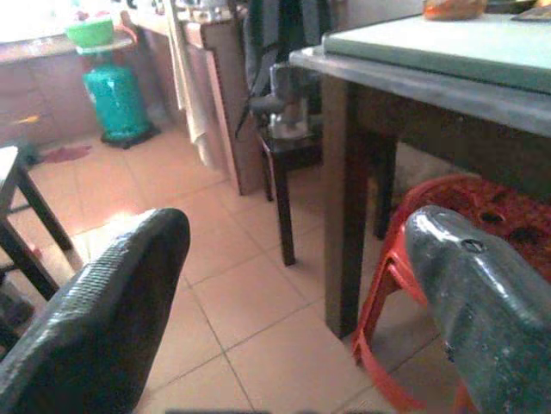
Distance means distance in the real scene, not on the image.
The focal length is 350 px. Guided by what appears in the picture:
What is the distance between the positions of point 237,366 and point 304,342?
7.25 inches

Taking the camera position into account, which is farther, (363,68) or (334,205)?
(334,205)

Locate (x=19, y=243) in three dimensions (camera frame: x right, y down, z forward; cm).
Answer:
(-67.3, 9.9, 90.6)

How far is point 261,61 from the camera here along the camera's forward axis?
106.1 cm

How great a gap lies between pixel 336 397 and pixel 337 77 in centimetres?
70.8

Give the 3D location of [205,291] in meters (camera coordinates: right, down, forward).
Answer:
(-0.224, 0.266, 1.081)

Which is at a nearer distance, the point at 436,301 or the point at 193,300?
the point at 436,301

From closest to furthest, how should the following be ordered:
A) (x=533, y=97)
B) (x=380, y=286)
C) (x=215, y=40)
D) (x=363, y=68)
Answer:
(x=533, y=97) → (x=363, y=68) → (x=380, y=286) → (x=215, y=40)

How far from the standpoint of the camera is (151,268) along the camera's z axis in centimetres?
7.5

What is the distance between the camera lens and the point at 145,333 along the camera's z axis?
0.237 feet

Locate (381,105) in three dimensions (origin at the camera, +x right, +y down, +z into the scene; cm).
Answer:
(14.5, -14.0, 48.8)

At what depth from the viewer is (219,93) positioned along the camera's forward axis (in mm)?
1278

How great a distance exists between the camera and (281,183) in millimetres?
984

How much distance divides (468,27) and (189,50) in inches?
42.60

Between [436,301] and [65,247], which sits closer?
[436,301]

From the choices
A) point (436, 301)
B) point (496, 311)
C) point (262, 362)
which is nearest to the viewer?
point (496, 311)

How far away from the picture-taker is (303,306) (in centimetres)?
101.6

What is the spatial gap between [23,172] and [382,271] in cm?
111.4

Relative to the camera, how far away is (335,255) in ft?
2.477

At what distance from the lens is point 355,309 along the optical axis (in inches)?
34.54

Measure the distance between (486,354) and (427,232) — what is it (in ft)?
0.100

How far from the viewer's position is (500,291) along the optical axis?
6.4 cm

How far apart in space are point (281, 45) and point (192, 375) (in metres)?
0.955
